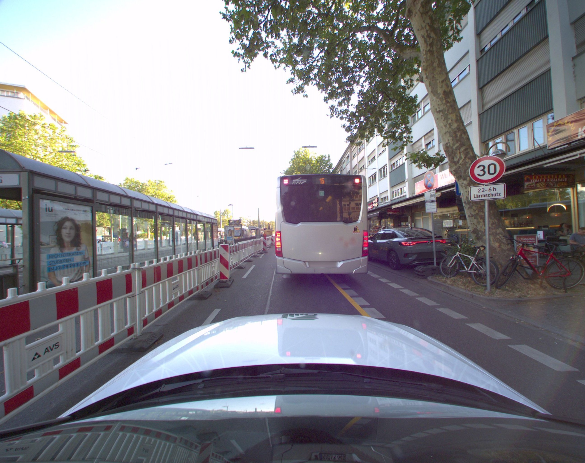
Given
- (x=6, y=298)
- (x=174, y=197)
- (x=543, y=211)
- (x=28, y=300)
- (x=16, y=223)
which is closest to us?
(x=6, y=298)

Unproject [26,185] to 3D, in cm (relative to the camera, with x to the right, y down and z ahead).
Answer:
(-494, -81, 401)

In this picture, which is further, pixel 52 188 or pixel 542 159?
pixel 542 159

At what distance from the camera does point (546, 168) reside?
817 cm

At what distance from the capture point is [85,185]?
16.9 ft

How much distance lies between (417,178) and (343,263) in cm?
1599

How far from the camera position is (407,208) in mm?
19442

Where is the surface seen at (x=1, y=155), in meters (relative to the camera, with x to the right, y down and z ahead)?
(-5.40, -1.34, 4.00)

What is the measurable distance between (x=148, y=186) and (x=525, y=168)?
226 feet

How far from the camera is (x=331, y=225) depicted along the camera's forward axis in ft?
19.1

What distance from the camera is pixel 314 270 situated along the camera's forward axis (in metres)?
5.77

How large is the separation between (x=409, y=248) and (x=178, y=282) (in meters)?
7.18

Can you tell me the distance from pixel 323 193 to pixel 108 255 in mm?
4557

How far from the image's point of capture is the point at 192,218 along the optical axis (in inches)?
460

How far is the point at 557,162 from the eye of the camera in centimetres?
665

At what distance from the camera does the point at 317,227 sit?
5.80m

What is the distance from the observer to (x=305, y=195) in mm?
5838

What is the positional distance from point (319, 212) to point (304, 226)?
0.55 meters

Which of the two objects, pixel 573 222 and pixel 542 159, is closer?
pixel 542 159

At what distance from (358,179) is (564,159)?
632 centimetres

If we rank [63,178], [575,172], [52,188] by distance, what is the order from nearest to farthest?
[52,188] < [63,178] < [575,172]

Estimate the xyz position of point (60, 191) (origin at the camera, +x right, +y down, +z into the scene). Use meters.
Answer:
(-4.90, -0.80, 4.55)

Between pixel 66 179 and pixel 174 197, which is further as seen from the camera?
pixel 174 197
